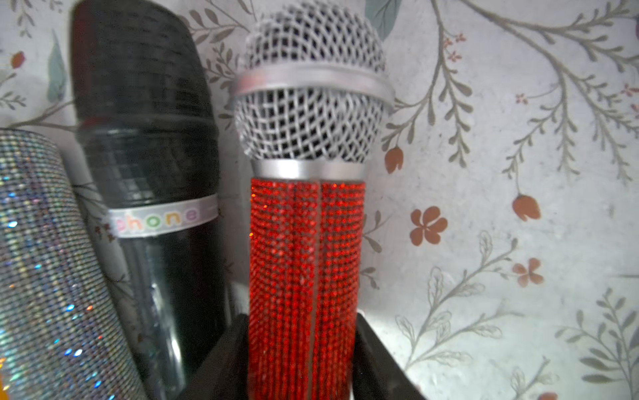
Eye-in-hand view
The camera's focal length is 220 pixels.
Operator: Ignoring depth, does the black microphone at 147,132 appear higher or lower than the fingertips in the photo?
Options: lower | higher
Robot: higher
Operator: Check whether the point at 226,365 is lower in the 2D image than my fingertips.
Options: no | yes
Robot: yes
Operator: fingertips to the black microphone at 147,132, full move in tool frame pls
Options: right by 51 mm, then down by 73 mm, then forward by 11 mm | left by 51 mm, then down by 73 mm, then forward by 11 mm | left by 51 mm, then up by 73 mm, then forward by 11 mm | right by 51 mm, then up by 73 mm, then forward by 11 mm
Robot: left by 51 mm, then up by 73 mm, then forward by 11 mm
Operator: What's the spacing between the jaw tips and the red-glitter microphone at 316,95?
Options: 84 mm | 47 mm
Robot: 84 mm
